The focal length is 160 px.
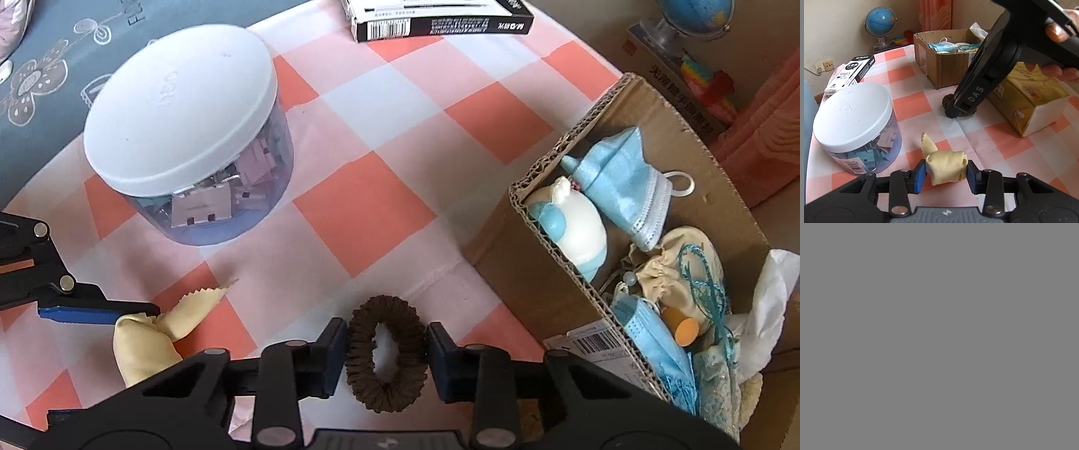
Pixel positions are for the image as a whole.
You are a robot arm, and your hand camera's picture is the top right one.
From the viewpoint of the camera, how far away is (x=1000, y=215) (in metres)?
0.053

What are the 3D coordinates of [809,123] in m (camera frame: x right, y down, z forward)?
(-0.628, 0.039, 0.570)

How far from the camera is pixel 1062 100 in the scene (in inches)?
7.26

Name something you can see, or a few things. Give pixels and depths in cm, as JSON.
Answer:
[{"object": "rolled yellow cloth", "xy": [947, 166], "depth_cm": 13.2}]

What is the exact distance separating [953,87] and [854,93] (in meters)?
0.171

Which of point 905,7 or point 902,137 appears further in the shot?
point 905,7

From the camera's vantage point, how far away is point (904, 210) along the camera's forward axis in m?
0.057

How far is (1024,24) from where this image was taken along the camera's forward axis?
0.290ft

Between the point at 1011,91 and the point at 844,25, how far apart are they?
47.62 inches

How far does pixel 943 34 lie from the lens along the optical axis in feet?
1.135

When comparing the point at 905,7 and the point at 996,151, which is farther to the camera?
the point at 905,7

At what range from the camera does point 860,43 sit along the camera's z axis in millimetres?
1027

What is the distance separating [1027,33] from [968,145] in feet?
0.479

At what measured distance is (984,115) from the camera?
0.764ft

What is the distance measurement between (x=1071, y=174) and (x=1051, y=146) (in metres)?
0.054

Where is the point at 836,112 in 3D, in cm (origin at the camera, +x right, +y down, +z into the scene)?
(-11.4, -0.1, 14.7)

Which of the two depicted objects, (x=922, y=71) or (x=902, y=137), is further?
(x=922, y=71)

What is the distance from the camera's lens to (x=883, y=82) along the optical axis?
1.013 feet
